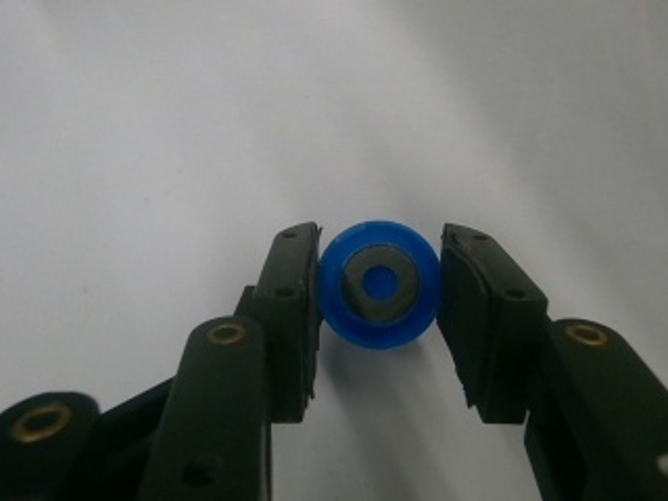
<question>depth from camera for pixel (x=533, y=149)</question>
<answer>Pixel (x=533, y=149) sits 14.3 centimeters from the camera.</answer>
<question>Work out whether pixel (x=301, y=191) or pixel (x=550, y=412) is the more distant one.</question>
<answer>Of the two, pixel (x=301, y=191) and pixel (x=550, y=412), the farther is pixel (x=301, y=191).</answer>
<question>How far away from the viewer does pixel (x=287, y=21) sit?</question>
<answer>The photo places pixel (x=287, y=21) at a depth of 16.0 centimeters.</answer>
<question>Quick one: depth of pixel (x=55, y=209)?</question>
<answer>In camera coordinates, pixel (x=55, y=209) has a depth of 13.3 centimeters.</answer>
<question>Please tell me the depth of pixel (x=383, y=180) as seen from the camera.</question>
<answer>Pixel (x=383, y=180) is at a depth of 13.8 centimeters.</answer>
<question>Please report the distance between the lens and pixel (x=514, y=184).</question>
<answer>The z-distance from the camera to pixel (x=514, y=184) is 13.9 centimeters.</answer>
